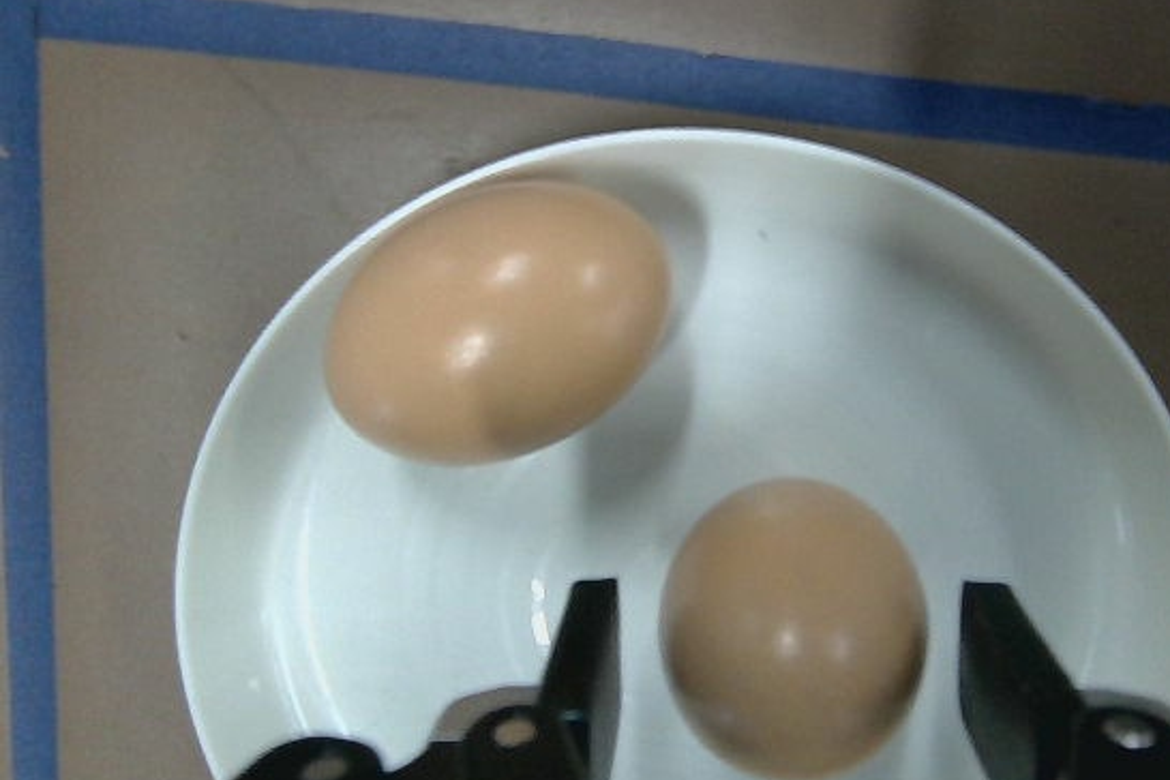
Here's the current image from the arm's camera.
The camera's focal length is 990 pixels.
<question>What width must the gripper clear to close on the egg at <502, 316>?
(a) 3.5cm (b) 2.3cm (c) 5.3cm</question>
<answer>(c) 5.3cm</answer>
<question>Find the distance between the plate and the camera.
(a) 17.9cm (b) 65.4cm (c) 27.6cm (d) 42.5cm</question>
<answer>(a) 17.9cm</answer>
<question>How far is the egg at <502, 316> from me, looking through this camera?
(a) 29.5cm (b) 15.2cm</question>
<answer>(b) 15.2cm</answer>
